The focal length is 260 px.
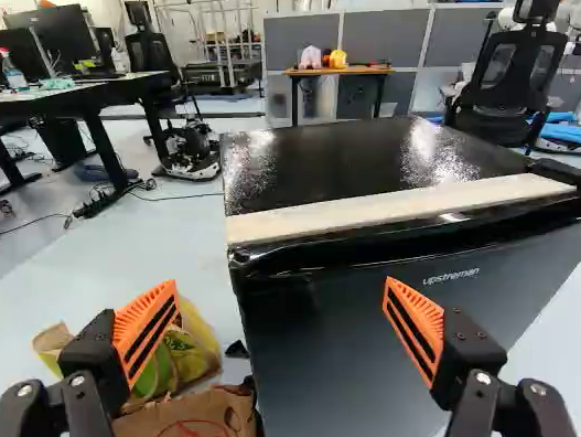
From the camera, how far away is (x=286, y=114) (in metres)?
3.275

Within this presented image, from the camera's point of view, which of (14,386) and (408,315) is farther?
(408,315)

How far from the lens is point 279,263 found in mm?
231

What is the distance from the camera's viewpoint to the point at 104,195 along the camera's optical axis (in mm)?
1816

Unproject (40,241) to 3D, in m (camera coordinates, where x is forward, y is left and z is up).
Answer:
(1.538, 1.553, -0.140)

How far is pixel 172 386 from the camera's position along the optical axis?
778mm

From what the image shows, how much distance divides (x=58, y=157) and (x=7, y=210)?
3.218ft

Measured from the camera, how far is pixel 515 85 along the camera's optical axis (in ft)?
4.801

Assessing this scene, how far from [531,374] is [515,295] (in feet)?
2.739

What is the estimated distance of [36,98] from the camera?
1.164 m

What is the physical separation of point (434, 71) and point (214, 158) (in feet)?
7.782

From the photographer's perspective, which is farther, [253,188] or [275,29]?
[275,29]

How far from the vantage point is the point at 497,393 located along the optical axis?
100 mm

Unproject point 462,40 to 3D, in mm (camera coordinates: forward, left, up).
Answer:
(2568, -1616, 1672)

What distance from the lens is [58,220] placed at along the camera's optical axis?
1.734 m

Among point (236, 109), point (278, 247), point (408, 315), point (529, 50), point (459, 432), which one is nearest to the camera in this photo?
point (459, 432)

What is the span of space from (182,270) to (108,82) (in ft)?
3.900

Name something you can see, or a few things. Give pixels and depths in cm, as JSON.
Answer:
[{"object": "fridge", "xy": [356, 361], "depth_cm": 34.5}, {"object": "pale strip", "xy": [389, 208], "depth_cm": 28.0}]
